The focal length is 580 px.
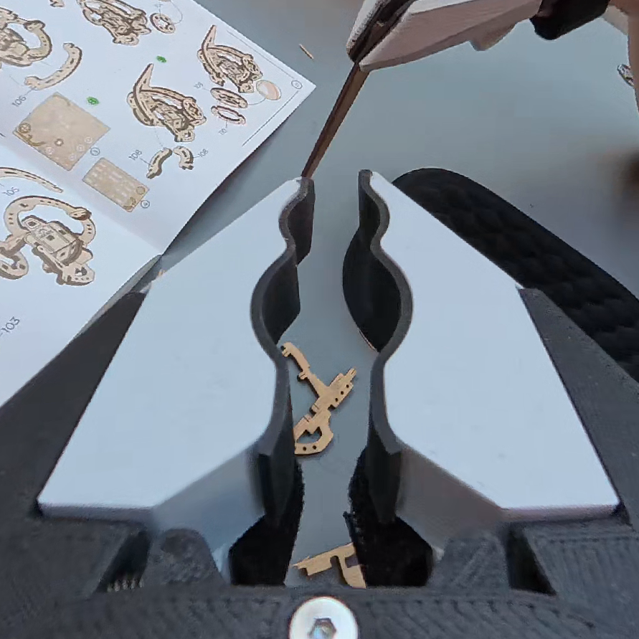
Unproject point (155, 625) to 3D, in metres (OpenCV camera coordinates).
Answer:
(-0.014, 0.026, 0.056)

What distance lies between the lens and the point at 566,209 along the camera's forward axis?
0.36m

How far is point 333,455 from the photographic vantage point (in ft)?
0.76

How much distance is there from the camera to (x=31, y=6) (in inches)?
9.95

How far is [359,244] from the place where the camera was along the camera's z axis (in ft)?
0.87

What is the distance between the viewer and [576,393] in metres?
0.08

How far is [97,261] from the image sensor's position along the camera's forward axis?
0.695 ft

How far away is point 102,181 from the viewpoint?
236 millimetres

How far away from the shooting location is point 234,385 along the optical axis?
0.08 meters

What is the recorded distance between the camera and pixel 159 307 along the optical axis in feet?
0.31
